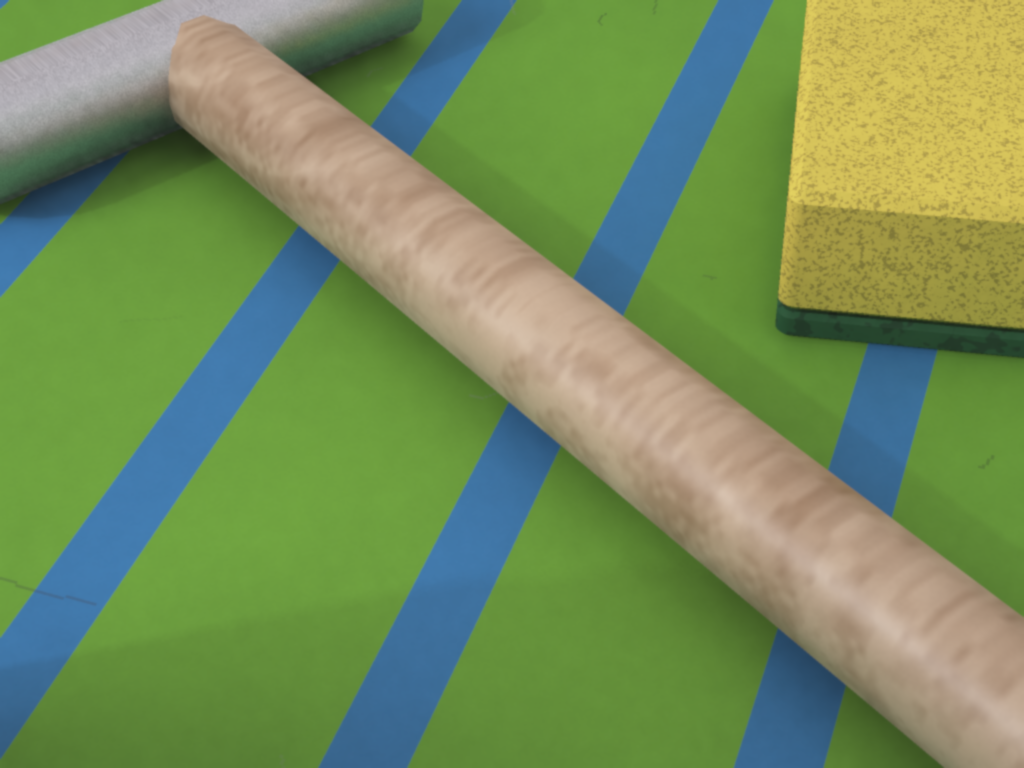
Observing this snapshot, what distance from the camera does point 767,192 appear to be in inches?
15.05

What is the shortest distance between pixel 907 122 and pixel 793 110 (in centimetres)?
6.6

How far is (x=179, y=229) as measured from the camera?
14.80 inches

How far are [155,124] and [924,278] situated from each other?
16.6cm

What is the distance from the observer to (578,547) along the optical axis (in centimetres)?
30.8

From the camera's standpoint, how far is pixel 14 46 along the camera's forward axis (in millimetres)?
431

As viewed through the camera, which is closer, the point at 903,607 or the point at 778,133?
the point at 903,607

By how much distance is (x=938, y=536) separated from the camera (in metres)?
0.308

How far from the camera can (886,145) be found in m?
0.336

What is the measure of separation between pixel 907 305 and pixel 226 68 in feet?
0.484

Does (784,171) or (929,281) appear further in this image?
(784,171)

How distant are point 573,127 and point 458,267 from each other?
0.086 meters

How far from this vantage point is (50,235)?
0.375 meters

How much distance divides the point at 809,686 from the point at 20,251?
18.7 cm

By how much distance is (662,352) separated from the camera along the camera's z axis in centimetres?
30.8

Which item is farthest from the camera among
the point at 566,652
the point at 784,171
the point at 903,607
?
the point at 784,171

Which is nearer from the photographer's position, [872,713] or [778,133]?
[872,713]

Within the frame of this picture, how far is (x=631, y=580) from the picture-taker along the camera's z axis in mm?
302

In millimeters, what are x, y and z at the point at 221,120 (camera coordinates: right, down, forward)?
(-60, -54, 372)

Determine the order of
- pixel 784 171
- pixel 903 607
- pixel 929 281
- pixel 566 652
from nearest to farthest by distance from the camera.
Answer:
pixel 903 607 → pixel 566 652 → pixel 929 281 → pixel 784 171

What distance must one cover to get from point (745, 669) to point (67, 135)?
0.602 ft

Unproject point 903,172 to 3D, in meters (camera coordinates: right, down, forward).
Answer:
(0.071, -0.038, 0.329)

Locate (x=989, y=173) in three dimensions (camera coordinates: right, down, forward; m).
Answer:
(0.087, -0.038, 0.328)
